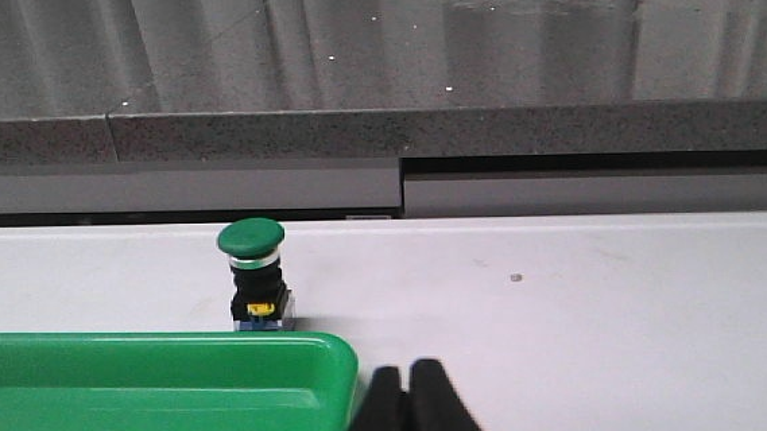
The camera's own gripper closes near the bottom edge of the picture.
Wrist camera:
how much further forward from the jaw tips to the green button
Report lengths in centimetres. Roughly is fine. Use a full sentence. Measured along the approach axis, the fingertips are short of the green button by 25 centimetres.
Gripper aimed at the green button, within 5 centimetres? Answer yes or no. No.
